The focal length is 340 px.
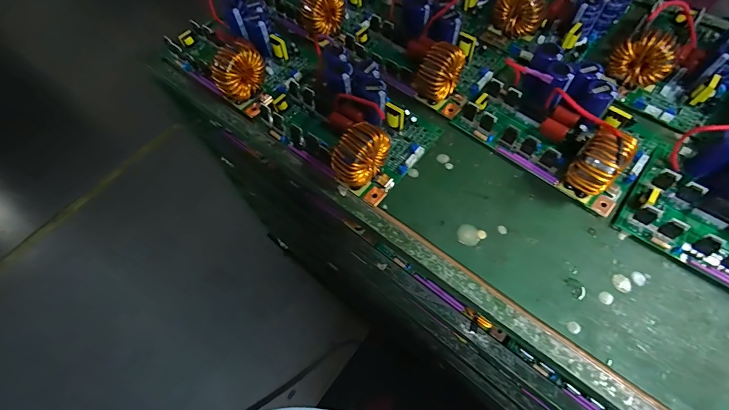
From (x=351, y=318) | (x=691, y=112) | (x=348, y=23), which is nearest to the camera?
(x=691, y=112)

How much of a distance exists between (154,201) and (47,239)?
0.366 metres

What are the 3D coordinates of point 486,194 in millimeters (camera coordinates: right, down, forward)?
(136, -11, 382)

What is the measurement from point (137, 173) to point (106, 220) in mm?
203

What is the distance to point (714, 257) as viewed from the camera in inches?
12.72

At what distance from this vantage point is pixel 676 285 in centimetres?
32.7

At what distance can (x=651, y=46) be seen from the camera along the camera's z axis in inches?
15.15

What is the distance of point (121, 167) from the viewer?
1.348 m

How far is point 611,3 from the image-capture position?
1.414ft

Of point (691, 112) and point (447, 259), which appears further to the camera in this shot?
point (691, 112)

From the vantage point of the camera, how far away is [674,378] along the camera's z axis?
0.956ft

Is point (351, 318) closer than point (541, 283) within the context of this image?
No

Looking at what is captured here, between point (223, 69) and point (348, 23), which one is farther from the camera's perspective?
point (348, 23)

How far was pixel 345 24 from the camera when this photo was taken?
1.694ft

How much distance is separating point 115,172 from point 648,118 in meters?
1.624

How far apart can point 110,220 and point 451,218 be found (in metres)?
1.345

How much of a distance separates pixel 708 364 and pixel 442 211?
10.28 inches

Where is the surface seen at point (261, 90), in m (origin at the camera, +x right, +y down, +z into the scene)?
(-0.139, -0.154, 0.460)

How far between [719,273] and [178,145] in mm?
1502

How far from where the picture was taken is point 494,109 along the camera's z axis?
43.0 centimetres

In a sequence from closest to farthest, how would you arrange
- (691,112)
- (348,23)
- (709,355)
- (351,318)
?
(709,355) < (691,112) < (348,23) < (351,318)

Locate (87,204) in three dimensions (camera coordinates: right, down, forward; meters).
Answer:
(-1.042, -0.003, 1.286)

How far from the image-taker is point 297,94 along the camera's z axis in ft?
1.447
